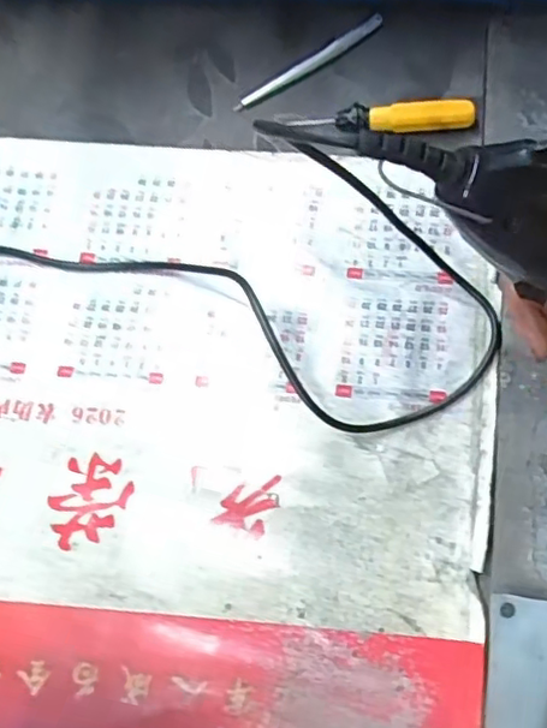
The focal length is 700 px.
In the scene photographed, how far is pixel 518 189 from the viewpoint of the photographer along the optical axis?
0.735 ft

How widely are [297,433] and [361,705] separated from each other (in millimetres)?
149

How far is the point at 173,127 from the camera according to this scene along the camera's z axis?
0.465m

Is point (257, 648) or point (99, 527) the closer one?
point (257, 648)

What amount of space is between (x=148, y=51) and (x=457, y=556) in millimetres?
373

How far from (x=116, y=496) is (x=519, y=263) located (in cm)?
26.7

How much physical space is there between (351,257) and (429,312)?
0.058m

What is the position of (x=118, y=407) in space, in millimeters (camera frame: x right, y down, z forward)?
(-86, 26, 422)

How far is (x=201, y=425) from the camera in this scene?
0.411m

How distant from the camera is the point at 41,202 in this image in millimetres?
471

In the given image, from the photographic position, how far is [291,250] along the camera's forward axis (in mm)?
423

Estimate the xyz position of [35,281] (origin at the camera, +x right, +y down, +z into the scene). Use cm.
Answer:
(-13.8, -4.8, 45.4)

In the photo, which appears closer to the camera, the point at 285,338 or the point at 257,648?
the point at 257,648

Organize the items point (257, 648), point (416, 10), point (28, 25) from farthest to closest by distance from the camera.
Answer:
point (28, 25) > point (416, 10) > point (257, 648)

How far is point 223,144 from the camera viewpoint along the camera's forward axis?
45.3 cm

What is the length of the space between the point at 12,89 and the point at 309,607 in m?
0.375

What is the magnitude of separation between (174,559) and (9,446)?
119 mm

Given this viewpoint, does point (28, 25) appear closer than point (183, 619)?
No

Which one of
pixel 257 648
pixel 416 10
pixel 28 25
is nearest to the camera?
pixel 257 648

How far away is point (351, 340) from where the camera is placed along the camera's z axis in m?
0.402

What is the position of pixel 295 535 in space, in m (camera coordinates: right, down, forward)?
(0.013, 0.094, 0.381)

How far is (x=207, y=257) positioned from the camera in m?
0.438

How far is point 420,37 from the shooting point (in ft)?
1.479
